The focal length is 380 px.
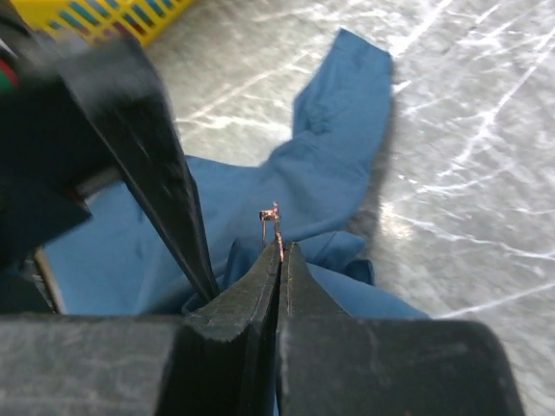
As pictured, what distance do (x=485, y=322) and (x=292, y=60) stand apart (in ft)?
1.040

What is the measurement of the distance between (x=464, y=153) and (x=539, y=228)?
8.5 centimetres

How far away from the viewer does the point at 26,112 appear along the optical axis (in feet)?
0.353

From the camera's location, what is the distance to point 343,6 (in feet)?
1.330

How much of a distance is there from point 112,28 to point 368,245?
0.380m

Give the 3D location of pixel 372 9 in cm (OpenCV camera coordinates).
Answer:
(10.0, -21.0, 39.1)

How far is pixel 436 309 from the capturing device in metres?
0.305

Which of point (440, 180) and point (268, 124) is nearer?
point (440, 180)

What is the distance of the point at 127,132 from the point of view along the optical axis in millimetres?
114

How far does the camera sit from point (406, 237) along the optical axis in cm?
32.6

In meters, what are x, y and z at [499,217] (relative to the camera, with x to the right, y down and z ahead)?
(0.184, 0.008, 0.303)

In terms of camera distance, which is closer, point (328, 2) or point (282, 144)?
point (282, 144)

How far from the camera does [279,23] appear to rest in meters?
0.430

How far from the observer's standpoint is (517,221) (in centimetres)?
29.7

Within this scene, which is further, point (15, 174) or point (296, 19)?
point (296, 19)

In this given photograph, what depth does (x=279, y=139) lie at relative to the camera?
1.296 ft

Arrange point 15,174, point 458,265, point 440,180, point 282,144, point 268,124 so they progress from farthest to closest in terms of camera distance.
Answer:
point 268,124 > point 282,144 > point 440,180 > point 458,265 > point 15,174

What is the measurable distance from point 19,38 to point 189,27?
38.3 cm

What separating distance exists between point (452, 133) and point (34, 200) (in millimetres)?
318

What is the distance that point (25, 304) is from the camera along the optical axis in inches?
6.21

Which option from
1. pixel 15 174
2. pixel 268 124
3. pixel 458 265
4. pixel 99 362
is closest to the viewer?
pixel 99 362

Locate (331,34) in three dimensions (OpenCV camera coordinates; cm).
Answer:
(5.9, -18.7, 40.2)

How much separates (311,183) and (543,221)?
19.2 centimetres
